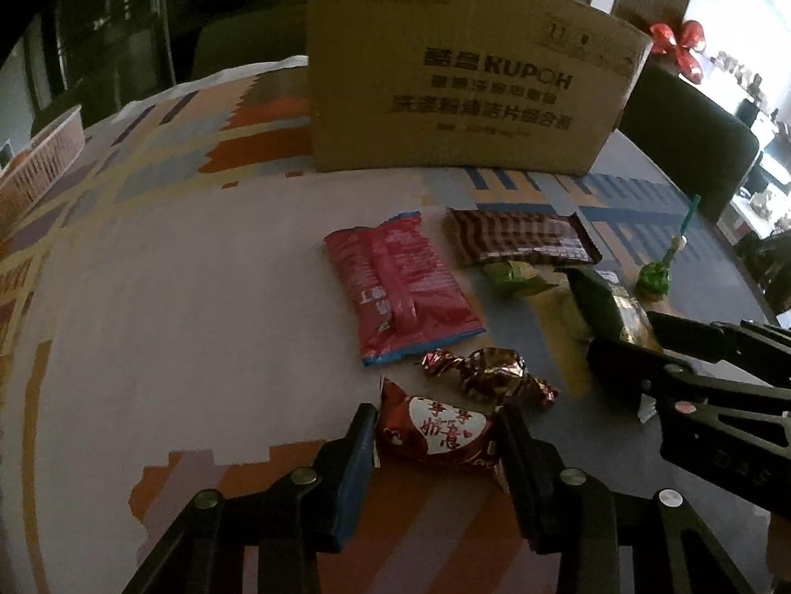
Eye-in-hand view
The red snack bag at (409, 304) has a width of 2 inches.
